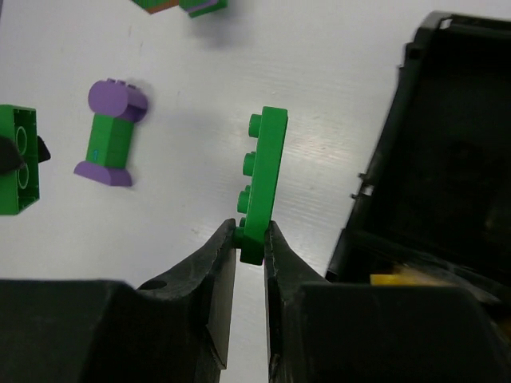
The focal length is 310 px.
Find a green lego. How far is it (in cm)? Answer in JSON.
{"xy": [261, 163], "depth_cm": 11.8}
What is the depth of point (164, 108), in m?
0.358
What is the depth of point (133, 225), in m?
0.375
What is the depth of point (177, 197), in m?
0.350
